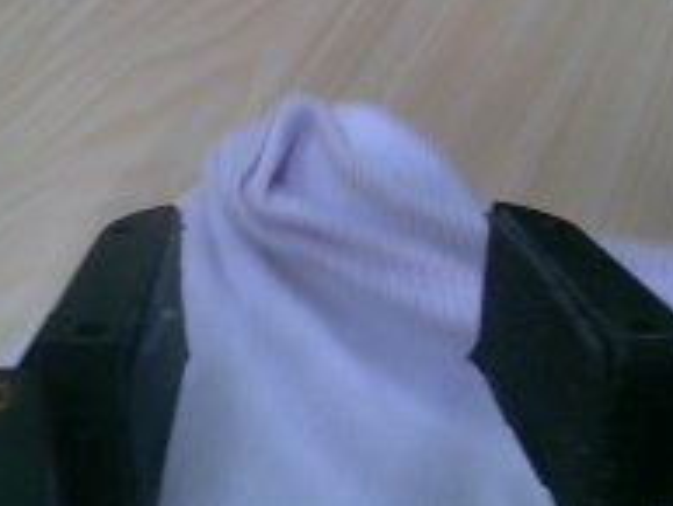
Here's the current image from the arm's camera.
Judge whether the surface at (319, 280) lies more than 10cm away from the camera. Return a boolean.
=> True
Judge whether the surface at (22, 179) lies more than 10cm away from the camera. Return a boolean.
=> True
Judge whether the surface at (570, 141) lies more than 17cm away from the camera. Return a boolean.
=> True
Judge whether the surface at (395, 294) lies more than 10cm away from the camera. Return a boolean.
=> True
